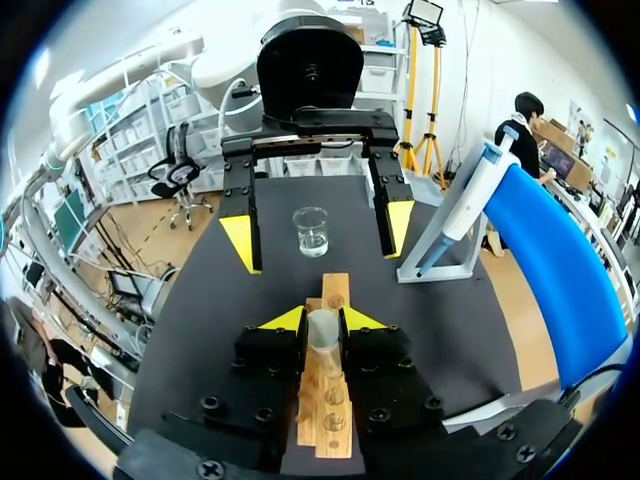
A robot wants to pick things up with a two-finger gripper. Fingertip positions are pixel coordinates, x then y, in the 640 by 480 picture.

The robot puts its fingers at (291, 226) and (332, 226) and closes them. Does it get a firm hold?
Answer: Yes

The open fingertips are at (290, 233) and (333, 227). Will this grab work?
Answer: Yes

